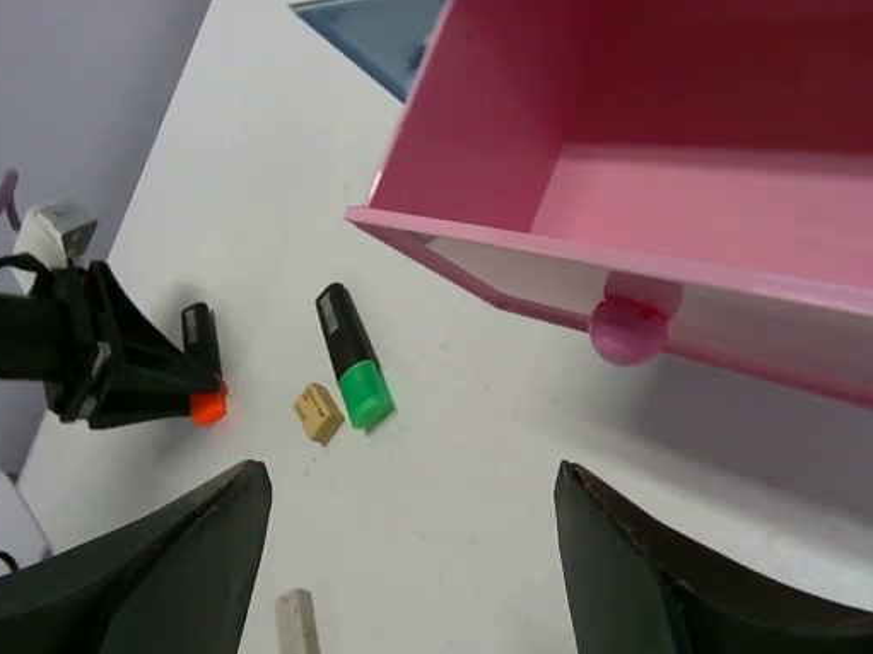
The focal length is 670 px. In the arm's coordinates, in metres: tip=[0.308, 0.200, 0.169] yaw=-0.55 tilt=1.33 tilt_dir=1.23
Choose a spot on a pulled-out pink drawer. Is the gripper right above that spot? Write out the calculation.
Pulled-out pink drawer: pixel (730, 176)
Spot straight below the gripper: (679, 556)
Error right in the image ≈ 0.061 m
Error up in the image ≈ 0.095 m
Image right, in the arm's axes = (cos(yaw), sin(yaw)) = (cos(-0.55), sin(-0.55)) = (0.853, -0.523)
Image up, in the arm's axes = (-sin(yaw), cos(yaw)) = (0.523, 0.853)
Move = error right × image right + error up × image up = 0.061 × (0.853, -0.523) + 0.095 × (0.523, 0.853) = (0.102, 0.049) m
Goal = tip + move = (0.308, 0.200) + (0.102, 0.049) = (0.410, 0.249) m
Distance to move = √(0.102² + 0.049²) = 0.113 m
Lined up (within 0.02 m)? 0.113 ≥ 0.02, so no
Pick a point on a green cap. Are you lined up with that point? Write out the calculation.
Green cap: pixel (364, 390)
Spot straight below the gripper: (679, 556)
Error right in the image ≈ -0.161 m
Error up in the image ≈ 0.104 m
Image right, in the arm's axes = (cos(yaw), sin(yaw)) = (cos(-0.55), sin(-0.55)) = (0.853, -0.523)
Image up, in the arm's axes = (-sin(yaw), cos(yaw)) = (0.523, 0.853)
Move = error right × image right + error up × image up = -0.161 × (0.853, -0.523) + 0.104 × (0.523, 0.853) = (-0.083, 0.173) m
Goal = tip + move = (0.308, 0.200) + (-0.083, 0.173) = (0.225, 0.373) m
Distance to move = √((-0.083)² + 0.173²) = 0.192 m
Lined up (within 0.02 m)? 0.192 ≥ 0.02, so no
